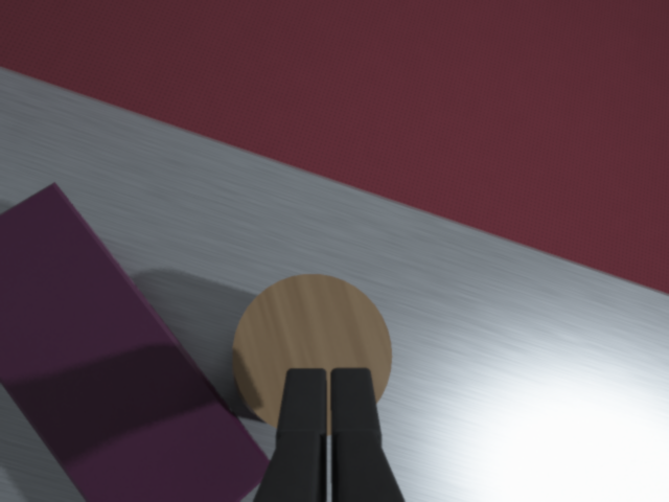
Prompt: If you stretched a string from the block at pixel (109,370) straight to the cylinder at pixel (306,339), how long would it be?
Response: approx 51 mm

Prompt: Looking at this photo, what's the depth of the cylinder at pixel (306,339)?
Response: Approximately 136 mm.

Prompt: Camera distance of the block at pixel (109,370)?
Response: 135 mm or so.

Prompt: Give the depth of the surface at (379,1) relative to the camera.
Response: It's about 1290 mm away.

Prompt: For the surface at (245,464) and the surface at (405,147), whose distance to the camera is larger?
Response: That's the surface at (405,147).

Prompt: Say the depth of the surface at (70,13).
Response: Depth: 1131 mm.

